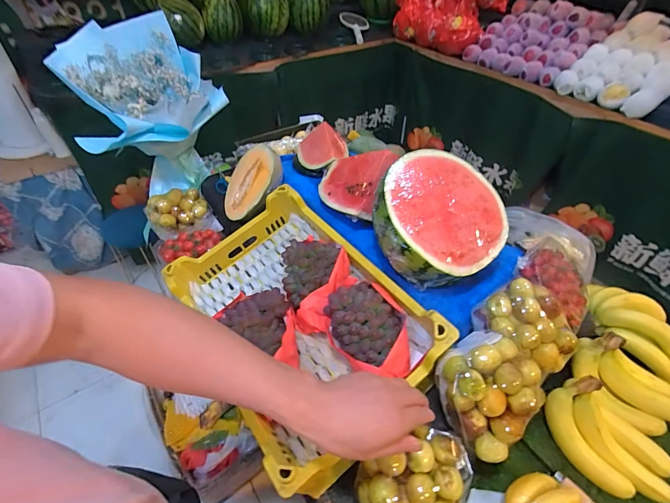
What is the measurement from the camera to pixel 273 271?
0.718 meters

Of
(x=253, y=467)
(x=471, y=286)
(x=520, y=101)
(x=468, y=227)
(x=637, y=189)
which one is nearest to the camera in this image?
(x=468, y=227)

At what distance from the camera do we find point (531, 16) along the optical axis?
1.639 meters

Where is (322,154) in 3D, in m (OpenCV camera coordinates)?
(-0.031, -0.231, 0.843)

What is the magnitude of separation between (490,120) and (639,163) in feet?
2.212

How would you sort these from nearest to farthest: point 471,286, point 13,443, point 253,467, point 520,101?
point 13,443 < point 471,286 < point 253,467 < point 520,101

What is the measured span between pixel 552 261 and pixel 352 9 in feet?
7.282

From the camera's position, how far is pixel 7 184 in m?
1.605

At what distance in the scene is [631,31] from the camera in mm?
1473

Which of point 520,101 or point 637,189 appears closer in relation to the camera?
point 637,189

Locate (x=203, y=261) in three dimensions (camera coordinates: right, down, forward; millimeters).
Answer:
(-264, 19, 711)

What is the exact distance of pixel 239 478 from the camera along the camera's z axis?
45.68 inches

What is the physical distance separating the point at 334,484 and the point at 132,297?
1.385 feet

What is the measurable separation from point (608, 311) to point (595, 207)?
1.108 meters

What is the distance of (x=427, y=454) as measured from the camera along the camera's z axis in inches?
17.78

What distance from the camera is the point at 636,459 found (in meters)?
0.535

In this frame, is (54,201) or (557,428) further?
(54,201)

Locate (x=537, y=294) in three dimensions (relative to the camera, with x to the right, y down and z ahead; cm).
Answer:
(32.3, 6.8, 56.1)

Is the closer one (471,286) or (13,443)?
(13,443)

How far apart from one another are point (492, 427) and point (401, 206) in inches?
12.84

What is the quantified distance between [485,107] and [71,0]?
6.964ft

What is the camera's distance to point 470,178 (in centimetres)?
61.5

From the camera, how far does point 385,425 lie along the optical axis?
13.84 inches
